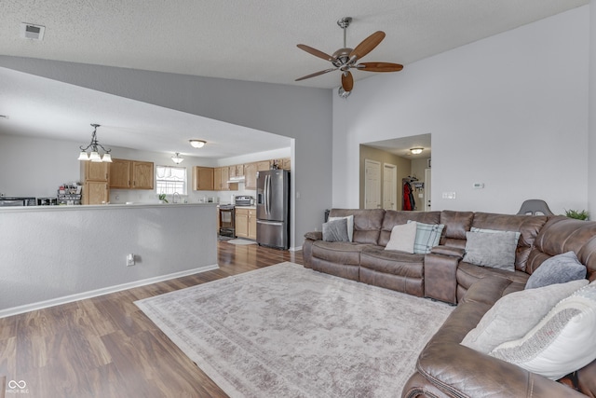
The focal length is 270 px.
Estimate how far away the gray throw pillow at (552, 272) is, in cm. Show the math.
Edges: (526, 282), (586, 270)
Actual size ≈ 36.5 cm
Apparent size = √((586 - 526)² + (282 - 270)²) = 61 px
Depth = focal length × actual size / apparent size = 270 × 36.5 / 61 = 161.6 cm
